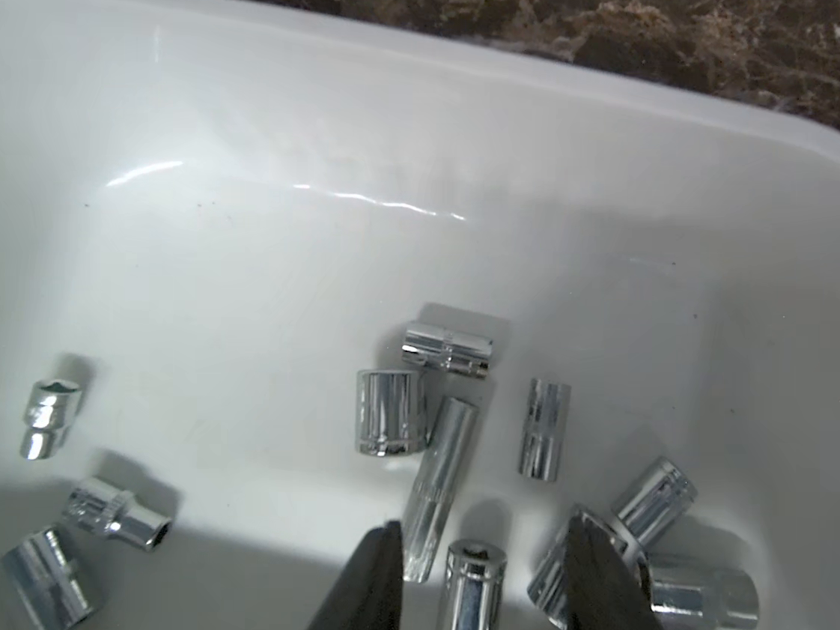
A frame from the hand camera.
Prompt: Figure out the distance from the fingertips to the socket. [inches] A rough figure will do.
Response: 2 inches

